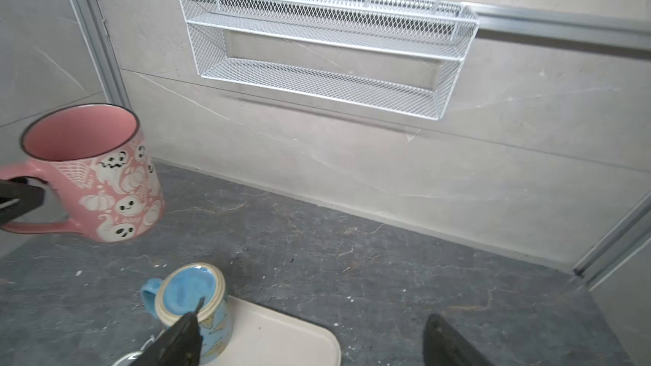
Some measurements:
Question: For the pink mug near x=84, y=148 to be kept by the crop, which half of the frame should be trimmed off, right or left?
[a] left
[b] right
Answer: b

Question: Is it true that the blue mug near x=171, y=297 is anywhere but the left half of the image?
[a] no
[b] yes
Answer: a

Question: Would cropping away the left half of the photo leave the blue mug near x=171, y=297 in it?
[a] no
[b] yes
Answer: a

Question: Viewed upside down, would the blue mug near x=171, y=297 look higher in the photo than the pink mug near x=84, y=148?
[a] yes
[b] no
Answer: a

